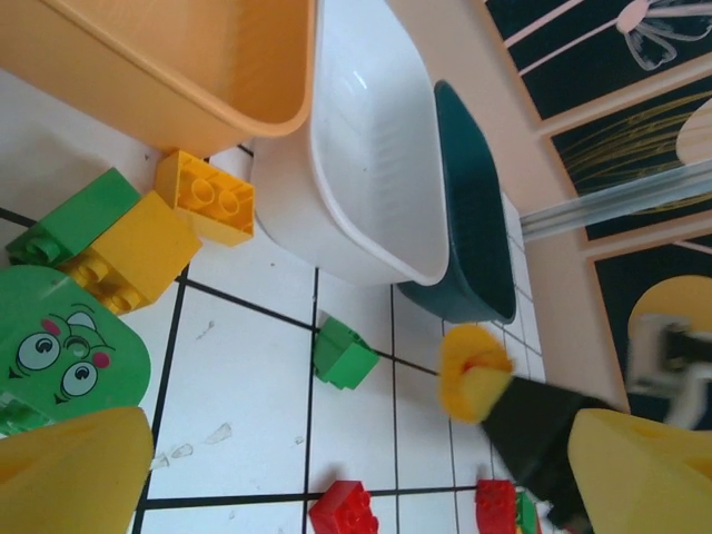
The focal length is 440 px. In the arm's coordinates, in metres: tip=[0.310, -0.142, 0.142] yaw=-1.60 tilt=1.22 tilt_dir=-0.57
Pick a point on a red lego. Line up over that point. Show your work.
Red lego: pixel (342, 512)
Spot straight below the gripper: (68, 455)
Gap right in the image ≈ 0.143 m
Gap up in the image ≈ -0.022 m
Image right, in the arm's axes = (cos(yaw), sin(yaw)) = (cos(-1.60), sin(-1.60)) = (-0.029, -1.000)
Image up, in the arm's axes = (-sin(yaw), cos(yaw)) = (1.000, -0.029)
Move = gap right · image right + gap up · image up = 0.143 · (-0.029, -1.000) + (-0.022) · (1.000, -0.029) = (-0.026, -0.142) m
Goal = tip + move = (0.310, -0.142) + (-0.026, -0.142) = (0.284, -0.284) m
Distance to move = √((-0.026)² + (-0.142)²) = 0.144 m
Lined up already (within 0.02 m)? 0.144 ≥ 0.02, so no
